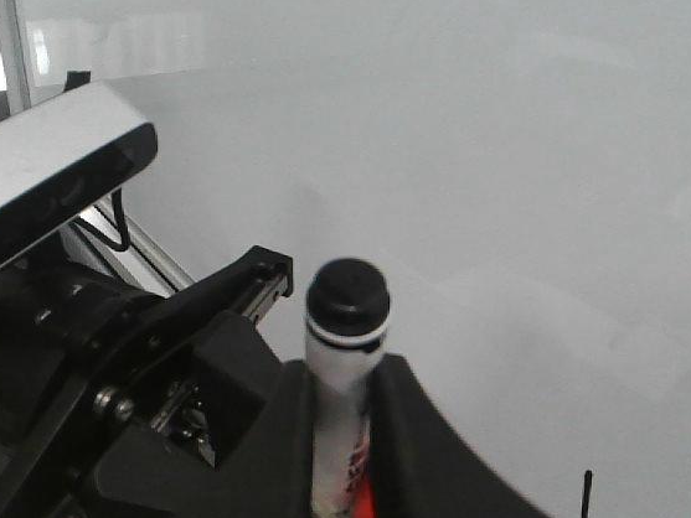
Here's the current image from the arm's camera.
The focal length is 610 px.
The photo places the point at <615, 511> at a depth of 26.8 cm.
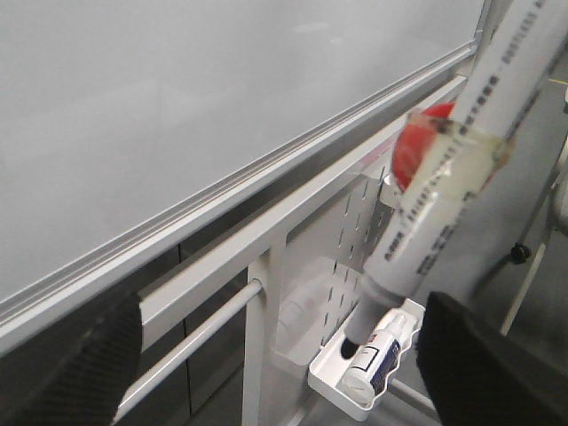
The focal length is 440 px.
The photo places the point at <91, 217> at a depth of 17.8 cm.
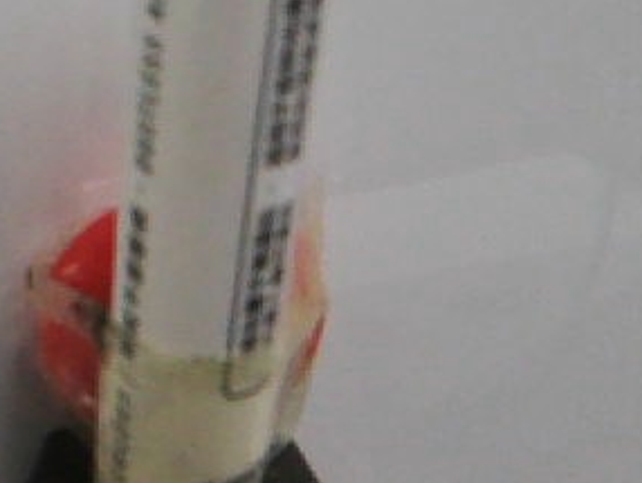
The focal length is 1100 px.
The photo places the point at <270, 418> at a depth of 10.5 cm.
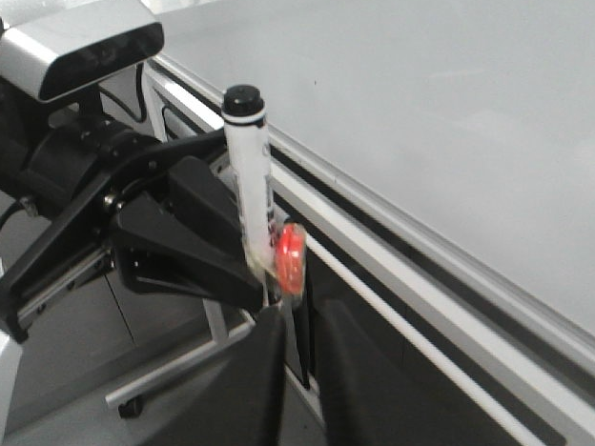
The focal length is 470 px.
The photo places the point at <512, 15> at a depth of 20.1 cm.
